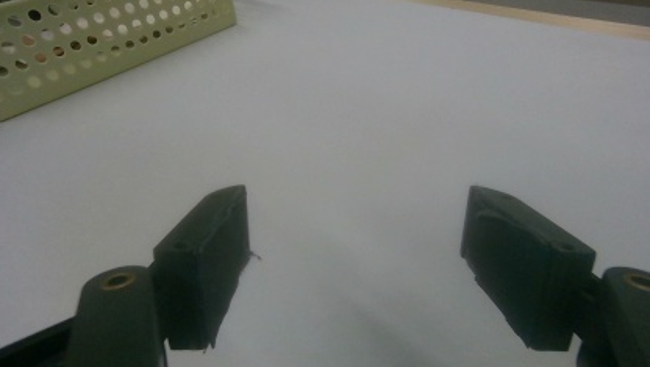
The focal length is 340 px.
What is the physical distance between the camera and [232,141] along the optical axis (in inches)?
9.76

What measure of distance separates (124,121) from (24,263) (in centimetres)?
13.6

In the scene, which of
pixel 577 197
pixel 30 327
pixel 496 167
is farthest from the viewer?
pixel 496 167

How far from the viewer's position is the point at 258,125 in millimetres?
259

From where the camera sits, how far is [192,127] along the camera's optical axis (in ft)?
0.873

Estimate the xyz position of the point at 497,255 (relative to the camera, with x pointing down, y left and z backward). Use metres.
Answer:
(0.017, -0.042, -0.082)

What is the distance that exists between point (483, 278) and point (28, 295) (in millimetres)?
208

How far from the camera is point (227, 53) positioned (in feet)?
1.187

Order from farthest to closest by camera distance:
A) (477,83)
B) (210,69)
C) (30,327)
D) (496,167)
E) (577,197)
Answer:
(210,69) > (477,83) > (496,167) > (577,197) > (30,327)

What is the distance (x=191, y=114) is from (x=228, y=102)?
32 millimetres

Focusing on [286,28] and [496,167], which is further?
[286,28]

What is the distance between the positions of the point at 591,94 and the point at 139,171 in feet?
1.082

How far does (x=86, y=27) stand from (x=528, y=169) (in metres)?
0.385

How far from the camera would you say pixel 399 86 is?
0.281 m

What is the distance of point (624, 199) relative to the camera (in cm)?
17.8

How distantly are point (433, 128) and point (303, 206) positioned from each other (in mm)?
109

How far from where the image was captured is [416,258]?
16.4 centimetres

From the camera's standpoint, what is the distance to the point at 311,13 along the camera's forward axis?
42.9 cm

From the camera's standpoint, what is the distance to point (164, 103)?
0.975 feet

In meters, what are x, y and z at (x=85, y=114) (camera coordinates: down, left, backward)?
(-0.060, 0.210, -0.296)

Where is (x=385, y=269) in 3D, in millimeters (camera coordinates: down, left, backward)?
(41, -29, -162)

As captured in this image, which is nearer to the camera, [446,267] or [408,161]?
[446,267]
